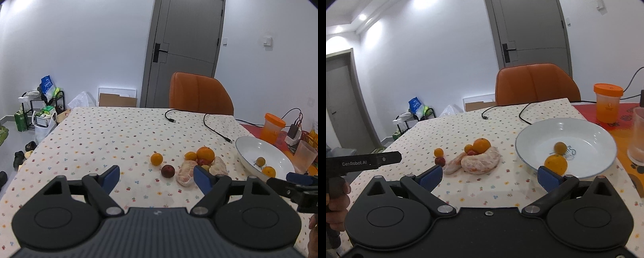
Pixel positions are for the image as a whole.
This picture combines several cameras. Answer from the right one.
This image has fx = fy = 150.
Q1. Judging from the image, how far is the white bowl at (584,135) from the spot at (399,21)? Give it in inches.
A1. 99.4 inches

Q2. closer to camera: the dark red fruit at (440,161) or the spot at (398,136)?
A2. the dark red fruit at (440,161)

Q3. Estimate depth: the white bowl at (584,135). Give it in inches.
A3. 11.3 inches

